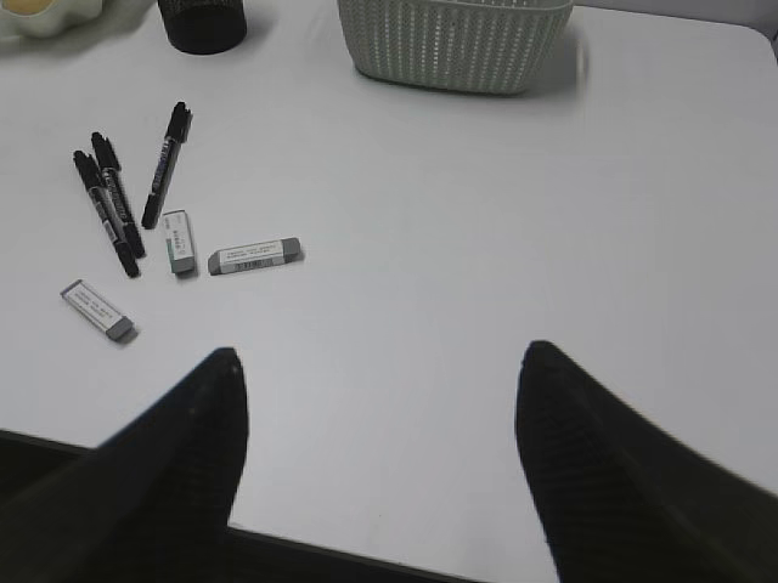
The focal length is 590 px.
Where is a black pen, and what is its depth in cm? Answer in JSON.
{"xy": [179, 120], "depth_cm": 49.2}
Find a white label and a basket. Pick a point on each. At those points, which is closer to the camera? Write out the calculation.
White label: pixel (79, 296), depth ≈ 38.3 cm
Basket: pixel (457, 45), depth ≈ 49.6 cm
Compare the depths: 38.3 < 49.6
Answer: white label
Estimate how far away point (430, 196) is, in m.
0.459
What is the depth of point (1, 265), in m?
0.408
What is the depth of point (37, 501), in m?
0.070
